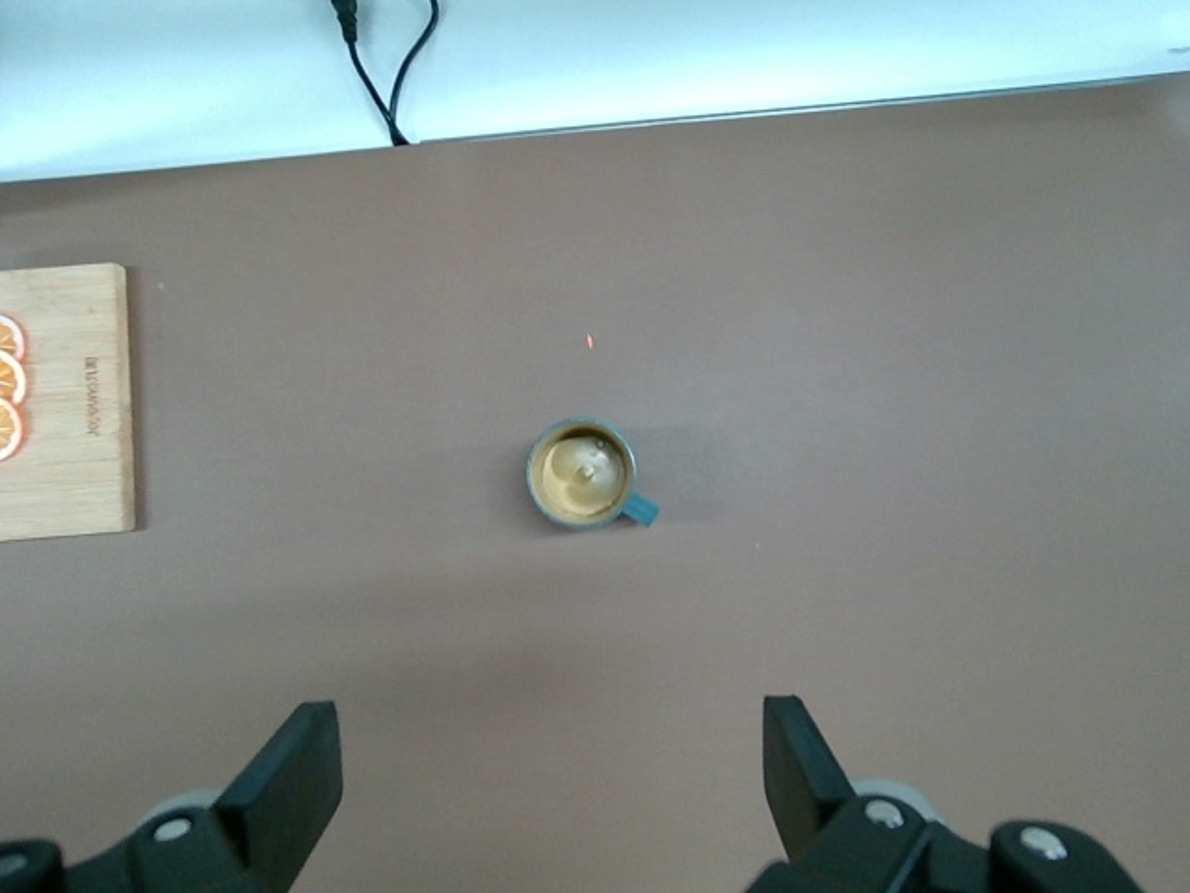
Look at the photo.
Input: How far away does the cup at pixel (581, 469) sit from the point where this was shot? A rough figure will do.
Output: Approximately 62 centimeters.
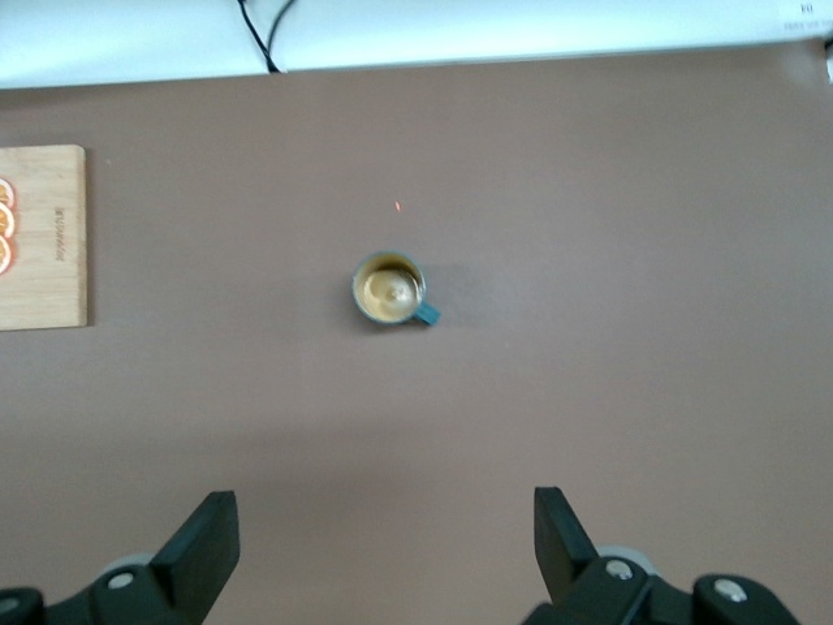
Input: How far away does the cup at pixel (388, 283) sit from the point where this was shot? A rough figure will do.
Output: Approximately 65 centimeters.
